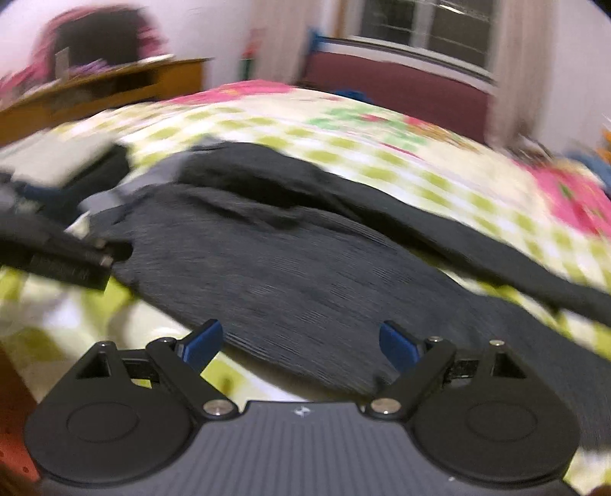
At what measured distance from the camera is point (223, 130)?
540 mm

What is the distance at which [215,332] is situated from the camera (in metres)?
0.118

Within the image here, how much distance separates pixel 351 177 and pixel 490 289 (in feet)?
0.926

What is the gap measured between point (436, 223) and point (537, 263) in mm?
190

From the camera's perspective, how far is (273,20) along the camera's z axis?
181.9cm

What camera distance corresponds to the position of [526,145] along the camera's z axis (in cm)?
144.5

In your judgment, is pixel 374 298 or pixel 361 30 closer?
pixel 374 298

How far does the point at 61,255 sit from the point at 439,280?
1.087 feet

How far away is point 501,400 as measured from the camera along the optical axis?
1.89 inches

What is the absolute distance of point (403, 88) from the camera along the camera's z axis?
1.757m

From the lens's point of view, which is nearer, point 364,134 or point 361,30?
point 364,134

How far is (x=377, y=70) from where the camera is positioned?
1795 mm

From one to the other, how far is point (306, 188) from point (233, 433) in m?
0.297

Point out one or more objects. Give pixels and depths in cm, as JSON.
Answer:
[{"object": "pants", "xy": [306, 275], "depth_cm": 26.5}]

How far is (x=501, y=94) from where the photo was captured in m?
1.379

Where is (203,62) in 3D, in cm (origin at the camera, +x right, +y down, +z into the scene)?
(-57.4, -113.9, 135.2)

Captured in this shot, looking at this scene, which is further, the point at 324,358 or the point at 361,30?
the point at 361,30

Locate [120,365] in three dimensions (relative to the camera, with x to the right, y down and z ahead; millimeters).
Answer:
(-52, 33, 67)
